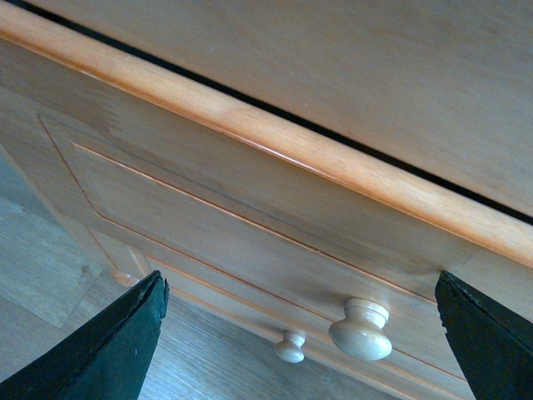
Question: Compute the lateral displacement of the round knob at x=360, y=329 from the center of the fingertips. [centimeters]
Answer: Right by 2.6 cm

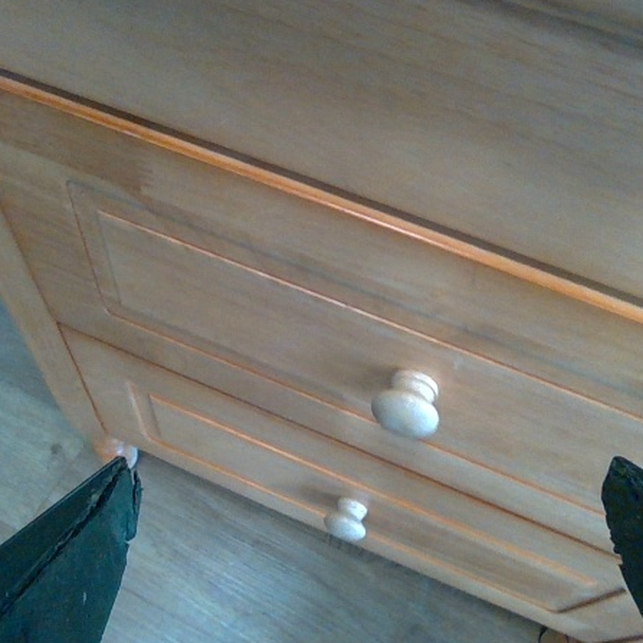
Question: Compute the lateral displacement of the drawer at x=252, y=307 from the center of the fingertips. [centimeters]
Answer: Left by 3.1 cm

